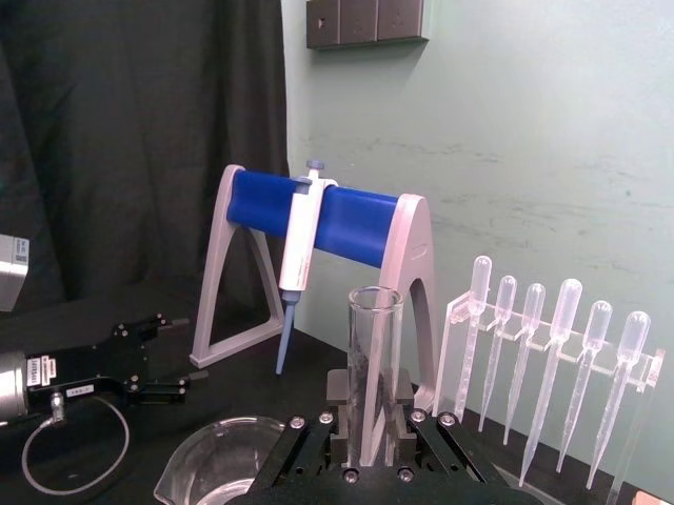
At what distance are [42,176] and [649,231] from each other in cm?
93.4

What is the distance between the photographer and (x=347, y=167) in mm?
897

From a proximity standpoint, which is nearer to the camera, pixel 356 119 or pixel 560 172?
pixel 560 172

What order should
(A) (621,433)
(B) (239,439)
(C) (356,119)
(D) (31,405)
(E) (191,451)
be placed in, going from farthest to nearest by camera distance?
1. (C) (356,119)
2. (A) (621,433)
3. (D) (31,405)
4. (B) (239,439)
5. (E) (191,451)

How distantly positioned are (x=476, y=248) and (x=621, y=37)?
0.375 m

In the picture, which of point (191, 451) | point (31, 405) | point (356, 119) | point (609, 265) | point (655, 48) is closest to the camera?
point (191, 451)

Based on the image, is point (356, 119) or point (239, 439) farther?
point (356, 119)

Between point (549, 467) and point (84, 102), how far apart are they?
0.840m

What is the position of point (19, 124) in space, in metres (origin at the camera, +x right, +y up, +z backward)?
(-0.482, 0.196, -0.624)

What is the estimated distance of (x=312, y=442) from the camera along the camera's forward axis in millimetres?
124

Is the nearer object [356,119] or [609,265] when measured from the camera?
[609,265]

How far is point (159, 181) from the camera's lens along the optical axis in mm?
799

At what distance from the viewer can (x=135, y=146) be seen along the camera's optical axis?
2.473 feet

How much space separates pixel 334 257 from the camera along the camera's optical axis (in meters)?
0.994

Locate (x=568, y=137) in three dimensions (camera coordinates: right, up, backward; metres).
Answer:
(0.350, 0.176, -0.622)

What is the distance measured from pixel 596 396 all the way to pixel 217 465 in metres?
0.648

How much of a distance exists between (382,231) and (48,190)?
59.9cm

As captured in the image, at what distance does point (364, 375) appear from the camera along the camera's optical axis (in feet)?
0.448

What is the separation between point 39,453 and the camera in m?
0.427

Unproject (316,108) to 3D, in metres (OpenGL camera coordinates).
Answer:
(-0.044, 0.315, -0.903)

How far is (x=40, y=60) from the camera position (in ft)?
2.072

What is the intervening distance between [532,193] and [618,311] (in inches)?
8.96

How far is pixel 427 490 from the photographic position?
0.304 feet
